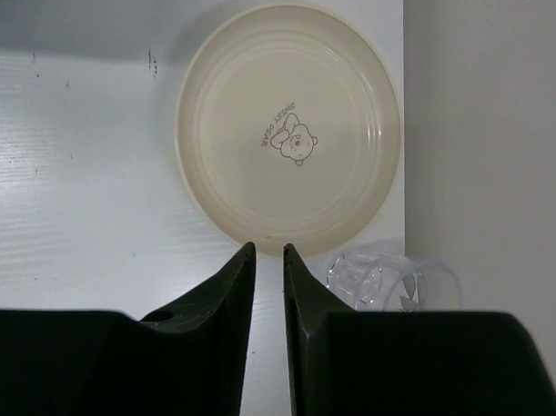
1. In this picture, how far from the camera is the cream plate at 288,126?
29.6 cm
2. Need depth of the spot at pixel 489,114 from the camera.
29.8 cm
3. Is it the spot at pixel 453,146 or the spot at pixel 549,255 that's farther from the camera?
the spot at pixel 453,146
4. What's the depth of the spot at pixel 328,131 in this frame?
31.0 cm
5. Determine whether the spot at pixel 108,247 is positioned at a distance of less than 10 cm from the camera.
no
